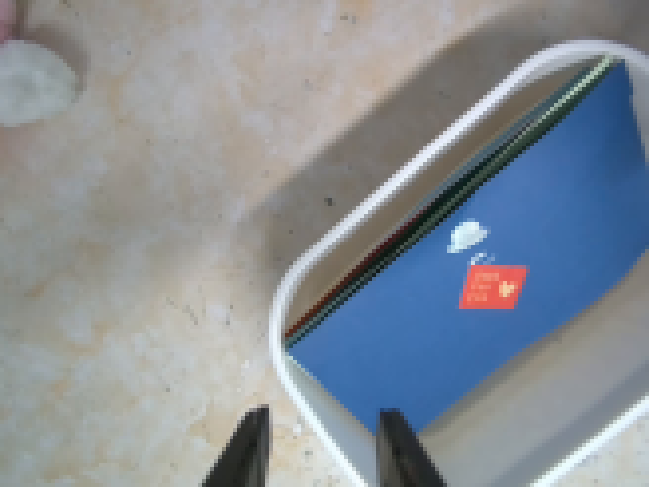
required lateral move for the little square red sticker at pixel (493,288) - right
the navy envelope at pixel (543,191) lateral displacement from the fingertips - right by 5 inches
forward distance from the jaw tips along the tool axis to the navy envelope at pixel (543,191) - 4 inches
